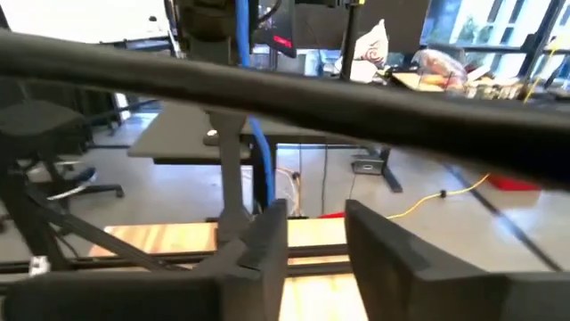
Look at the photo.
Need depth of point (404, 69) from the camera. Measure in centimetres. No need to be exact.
230
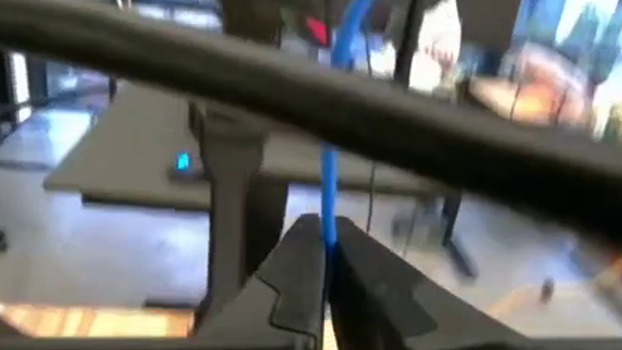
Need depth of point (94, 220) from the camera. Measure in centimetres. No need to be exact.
221
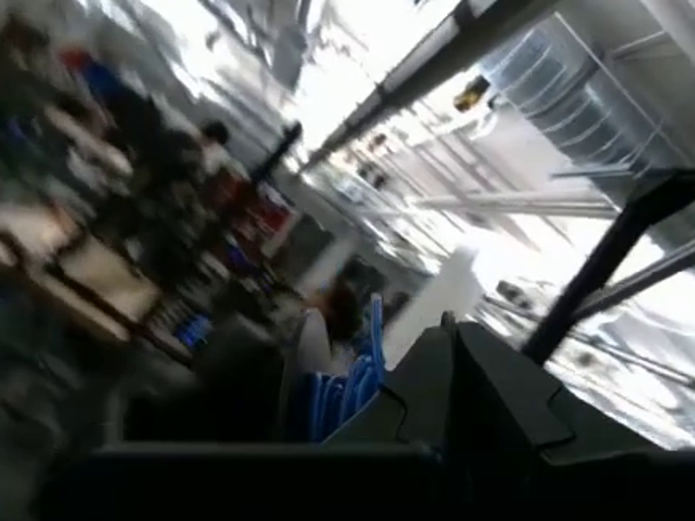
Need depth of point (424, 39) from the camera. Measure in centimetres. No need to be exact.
219
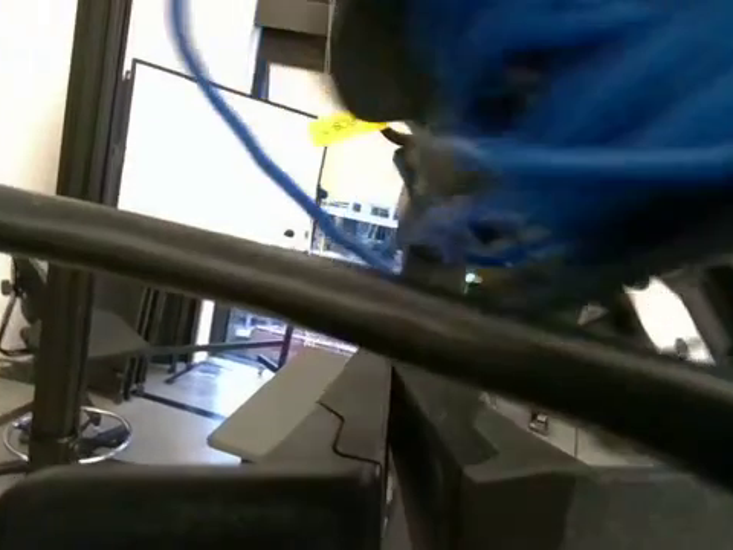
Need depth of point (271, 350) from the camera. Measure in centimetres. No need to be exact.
329
